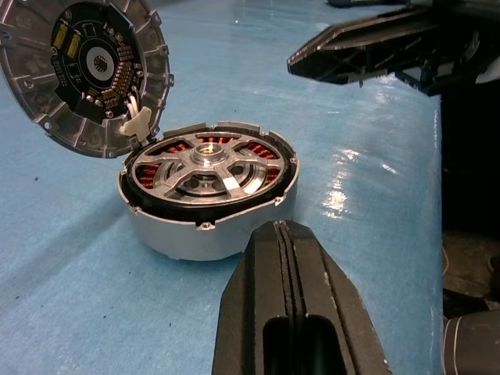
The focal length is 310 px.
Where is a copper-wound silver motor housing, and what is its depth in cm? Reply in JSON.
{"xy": [205, 185], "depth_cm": 15.5}
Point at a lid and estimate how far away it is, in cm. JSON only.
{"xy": [83, 64], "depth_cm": 14.2}
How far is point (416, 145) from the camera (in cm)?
24.3
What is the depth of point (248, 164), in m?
0.167
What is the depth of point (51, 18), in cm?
12.5
